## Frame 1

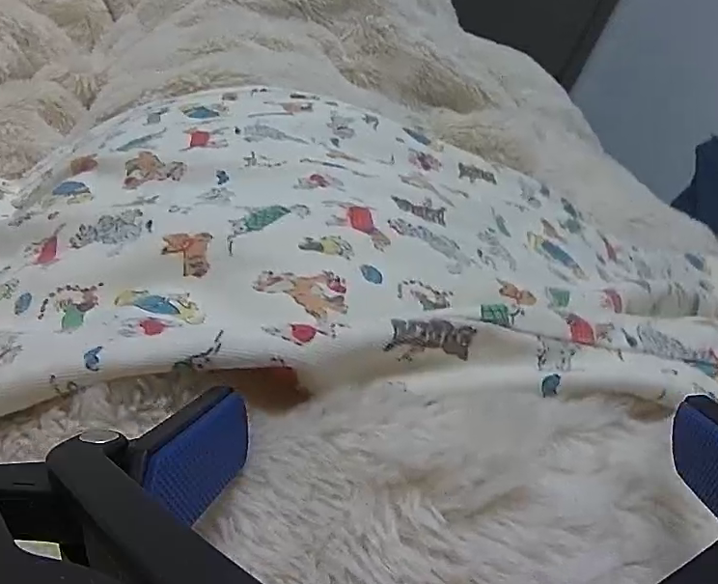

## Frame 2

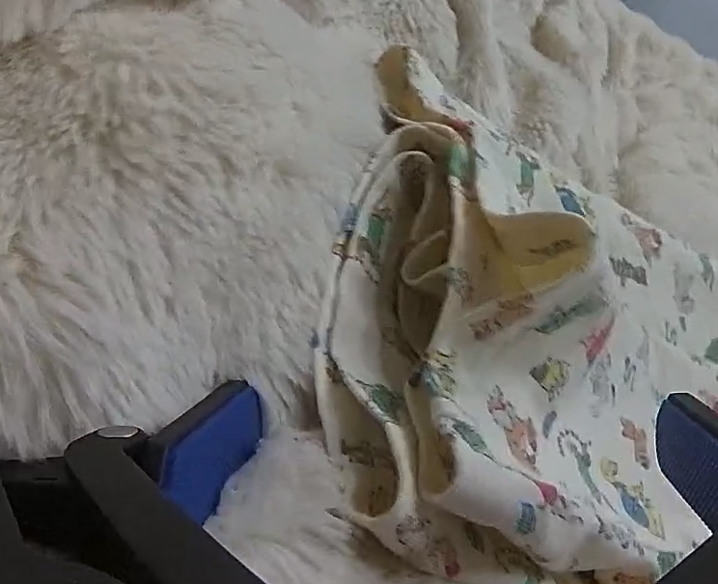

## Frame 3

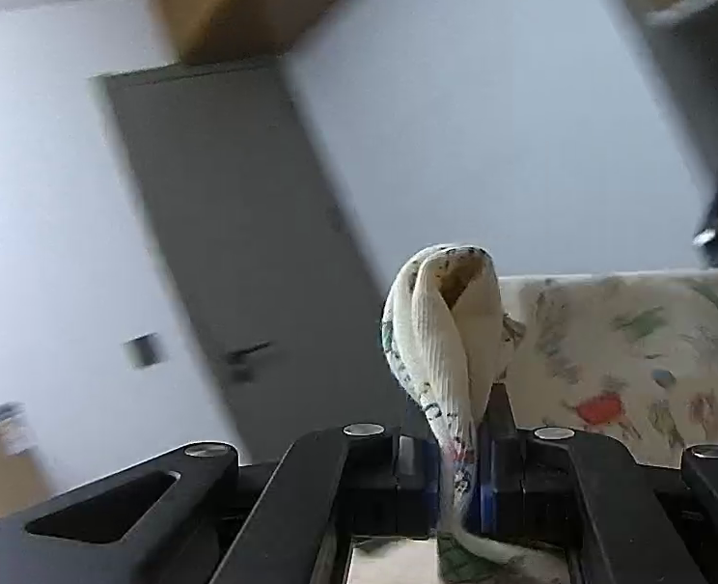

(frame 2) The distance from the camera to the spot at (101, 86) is 14.4cm.
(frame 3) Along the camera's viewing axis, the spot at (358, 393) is 268.3cm out.
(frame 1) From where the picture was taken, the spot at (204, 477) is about 12.3cm away.
